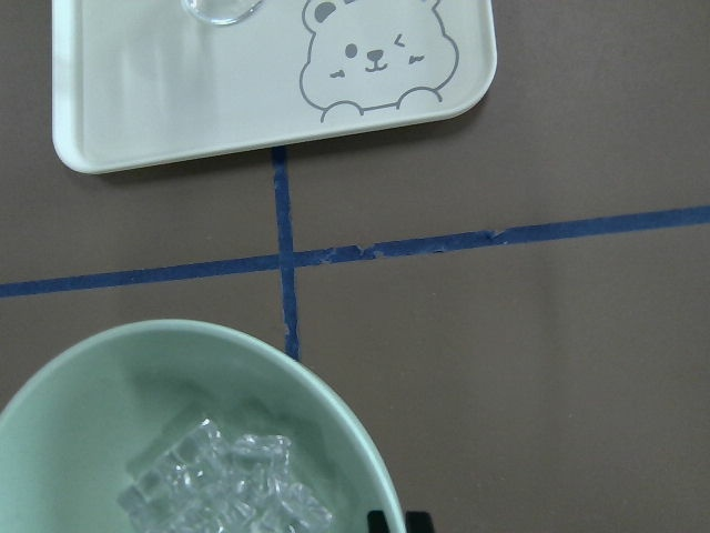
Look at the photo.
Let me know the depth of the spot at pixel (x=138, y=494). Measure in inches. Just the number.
8
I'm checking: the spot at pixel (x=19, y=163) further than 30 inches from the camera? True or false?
false
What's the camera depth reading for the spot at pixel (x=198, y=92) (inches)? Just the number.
14
